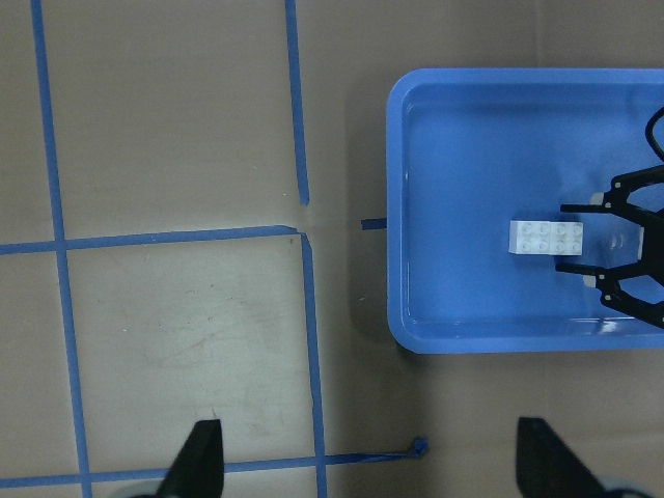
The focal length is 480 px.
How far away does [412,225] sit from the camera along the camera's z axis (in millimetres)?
481

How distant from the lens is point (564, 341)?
46.3 centimetres

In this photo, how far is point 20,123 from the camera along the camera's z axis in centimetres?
46.5

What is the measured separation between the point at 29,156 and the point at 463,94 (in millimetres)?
425

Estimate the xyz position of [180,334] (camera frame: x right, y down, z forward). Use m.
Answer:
(-0.158, 0.087, 0.485)

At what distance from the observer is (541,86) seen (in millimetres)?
450

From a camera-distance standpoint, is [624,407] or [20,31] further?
[624,407]

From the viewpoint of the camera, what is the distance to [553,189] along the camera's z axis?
1.580 ft

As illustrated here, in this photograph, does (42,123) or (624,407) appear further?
(624,407)

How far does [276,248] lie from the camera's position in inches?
18.92

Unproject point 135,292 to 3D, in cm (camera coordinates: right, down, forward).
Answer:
(-20.1, 4.4, 48.0)

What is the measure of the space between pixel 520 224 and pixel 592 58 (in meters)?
0.182

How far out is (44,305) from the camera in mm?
479

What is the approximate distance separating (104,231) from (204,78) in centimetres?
18.1

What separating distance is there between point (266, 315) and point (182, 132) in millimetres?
199

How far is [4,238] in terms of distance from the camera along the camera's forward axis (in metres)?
0.472

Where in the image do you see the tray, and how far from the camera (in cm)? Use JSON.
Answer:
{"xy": [467, 135], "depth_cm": 47.5}
